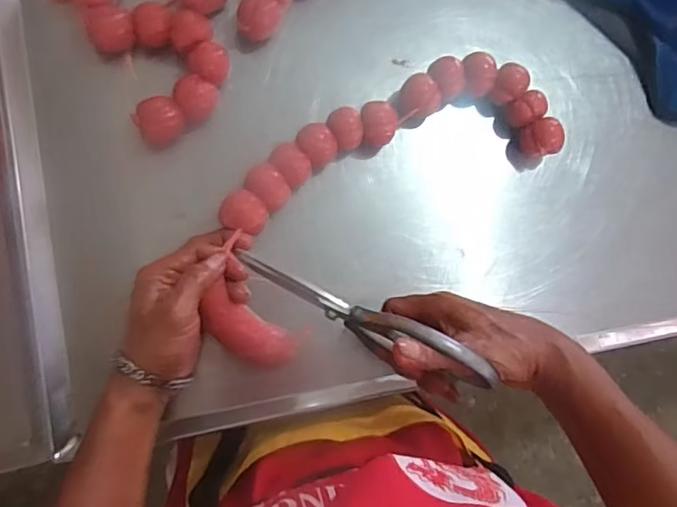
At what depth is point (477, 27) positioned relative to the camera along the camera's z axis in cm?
54.2

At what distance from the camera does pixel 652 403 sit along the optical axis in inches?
57.02

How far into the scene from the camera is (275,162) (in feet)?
1.53

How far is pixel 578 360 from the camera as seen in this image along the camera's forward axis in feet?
1.23

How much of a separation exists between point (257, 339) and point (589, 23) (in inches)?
17.99

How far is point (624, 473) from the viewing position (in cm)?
36.4

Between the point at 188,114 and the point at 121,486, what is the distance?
0.971ft

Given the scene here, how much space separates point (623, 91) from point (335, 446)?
449mm

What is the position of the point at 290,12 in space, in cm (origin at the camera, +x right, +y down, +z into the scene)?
(-4.6, -23.0, 51.5)

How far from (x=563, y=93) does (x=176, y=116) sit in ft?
1.23

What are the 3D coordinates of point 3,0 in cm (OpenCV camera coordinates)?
(-28.4, -21.5, 45.5)

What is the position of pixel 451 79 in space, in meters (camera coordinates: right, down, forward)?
(0.103, -0.160, 0.498)

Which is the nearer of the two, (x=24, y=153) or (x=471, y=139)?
(x=24, y=153)

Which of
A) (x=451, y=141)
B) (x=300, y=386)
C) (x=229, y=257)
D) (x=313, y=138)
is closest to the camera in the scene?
(x=229, y=257)

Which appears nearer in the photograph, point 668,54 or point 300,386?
point 668,54

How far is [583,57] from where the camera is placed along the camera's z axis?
1.816 feet

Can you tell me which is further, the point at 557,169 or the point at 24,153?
the point at 557,169

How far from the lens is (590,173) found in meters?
0.55

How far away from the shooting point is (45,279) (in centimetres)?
44.3

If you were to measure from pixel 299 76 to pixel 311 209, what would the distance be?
0.13 meters

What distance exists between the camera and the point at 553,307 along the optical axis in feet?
1.77

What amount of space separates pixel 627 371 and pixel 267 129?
129.2 cm

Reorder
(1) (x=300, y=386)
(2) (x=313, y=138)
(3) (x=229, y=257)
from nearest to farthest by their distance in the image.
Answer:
(3) (x=229, y=257)
(2) (x=313, y=138)
(1) (x=300, y=386)
